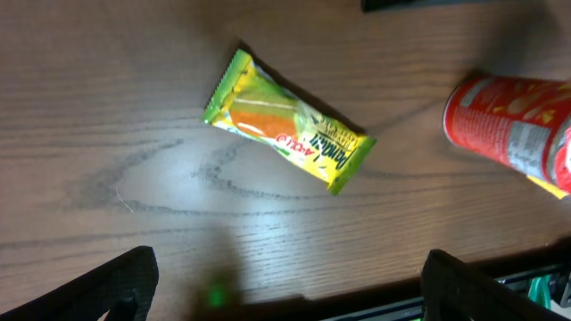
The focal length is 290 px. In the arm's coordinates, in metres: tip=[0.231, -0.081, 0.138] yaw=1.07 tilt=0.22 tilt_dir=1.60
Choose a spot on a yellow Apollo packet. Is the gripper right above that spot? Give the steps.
Yellow Apollo packet: pixel (254, 108)
Spot straight below the gripper: (251, 140)
Offset right in the image ≈ 0.002 m
Offset up in the image ≈ 0.030 m
Image right, in the arm's axes = (cos(yaw), sin(yaw)) = (cos(1.07), sin(1.07)) = (0.480, 0.877)
Image up, in the arm's axes = (-sin(yaw), cos(yaw)) = (-0.877, 0.480)
Move = offset right × image right + offset up × image up = 0.002 × (0.480, 0.877) + 0.030 × (-0.877, 0.480) = (-0.025, 0.016) m
Goal = tip + move = (0.231, -0.081) + (-0.025, 0.016) = (0.206, -0.065) m
Distance to move = √((-0.025)² + 0.016²) = 0.030 m
Lined up (within 0.02 m)? 0.030 ≥ 0.02, so no
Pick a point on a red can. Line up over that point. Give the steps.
Red can: pixel (506, 111)
Spot straight below the gripper: (251, 140)
Offset right in the image ≈ 0.172 m
Offset up in the image ≈ 0.031 m
Image right, in the arm's axes = (cos(yaw), sin(yaw)) = (cos(1.07), sin(1.07)) = (0.480, 0.877)
Image up, in the arm's axes = (-sin(yaw), cos(yaw)) = (-0.877, 0.480)
Move = offset right × image right + offset up × image up = 0.172 × (0.480, 0.877) + 0.031 × (-0.877, 0.480) = (0.055, 0.166) m
Goal = tip + move = (0.231, -0.081) + (0.055, 0.166) = (0.286, 0.085) m
Distance to move = √(0.055² + 0.166²) = 0.175 m
Lined up to begin with (within 0.02 m)? 0.175 ≥ 0.02, so no
